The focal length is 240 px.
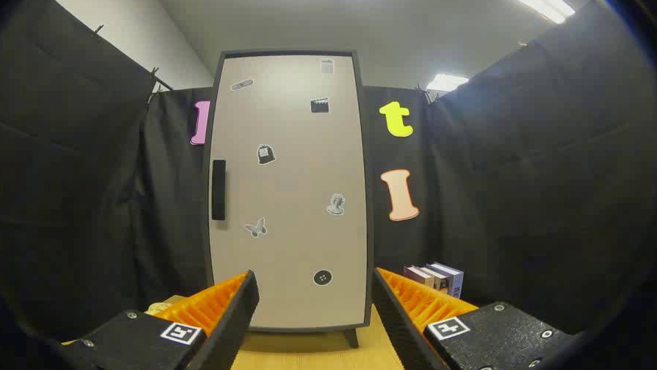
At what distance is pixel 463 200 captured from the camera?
39.95 inches

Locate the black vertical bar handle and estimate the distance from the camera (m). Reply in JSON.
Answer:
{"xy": [219, 190], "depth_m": 0.428}

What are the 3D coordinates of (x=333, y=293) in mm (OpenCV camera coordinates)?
(12, 244, 431)

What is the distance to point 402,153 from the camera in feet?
4.34

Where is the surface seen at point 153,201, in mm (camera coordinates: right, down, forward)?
(-907, 113, 1025)

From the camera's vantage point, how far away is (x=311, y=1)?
1.47 metres

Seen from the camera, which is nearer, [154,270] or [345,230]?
[345,230]

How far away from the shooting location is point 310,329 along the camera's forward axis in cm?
40.9

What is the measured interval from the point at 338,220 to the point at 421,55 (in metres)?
2.52

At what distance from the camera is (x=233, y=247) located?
42.2 centimetres

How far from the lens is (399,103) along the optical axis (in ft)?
4.62

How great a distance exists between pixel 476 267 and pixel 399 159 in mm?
779

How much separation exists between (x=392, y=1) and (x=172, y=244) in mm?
2555

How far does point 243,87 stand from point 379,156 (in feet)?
3.17

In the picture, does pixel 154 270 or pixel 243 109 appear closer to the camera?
pixel 243 109

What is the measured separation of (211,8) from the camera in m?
1.40

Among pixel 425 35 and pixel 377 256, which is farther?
pixel 425 35

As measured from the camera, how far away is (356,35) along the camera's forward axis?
6.237 feet
